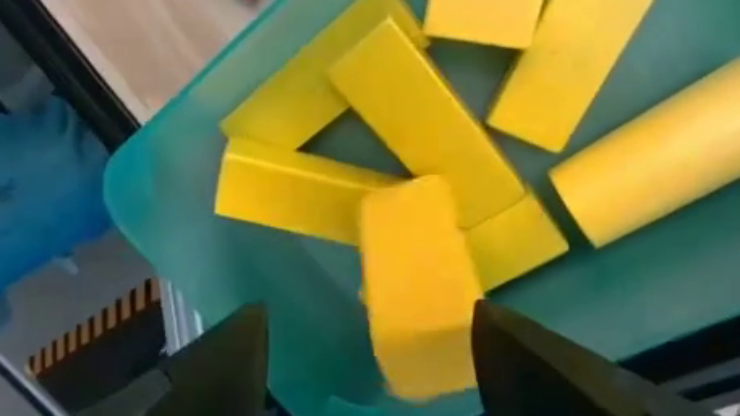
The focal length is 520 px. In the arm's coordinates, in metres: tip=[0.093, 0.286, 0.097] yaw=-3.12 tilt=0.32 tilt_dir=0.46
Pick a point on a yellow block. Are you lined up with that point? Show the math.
Yellow block: pixel (415, 292)
Going straight down, the gripper lands at: (408, 222)
Error right in the image: about 0.006 m
Error up in the image: about -0.010 m
Image right, in the arm's axes = (cos(yaw), sin(yaw)) = (cos(-3.12), sin(-3.12)) = (-1.000, -0.022)
Image up, in the arm's axes = (-sin(yaw), cos(yaw)) = (0.022, -1.000)
Move = error right * image right + error up * image up = 0.006 * (-1.000, -0.022) + (-0.010) * (0.022, -1.000) = (-0.006, 0.010) m
Target = tip + move = (0.093, 0.286) + (-0.006, 0.010) = (0.087, 0.296) m
Distance to move = sqrt((-0.006)^2 + 0.010^2) = 0.012 m
Lined up (within 0.02 m)? 0.012 < 0.02, so yes
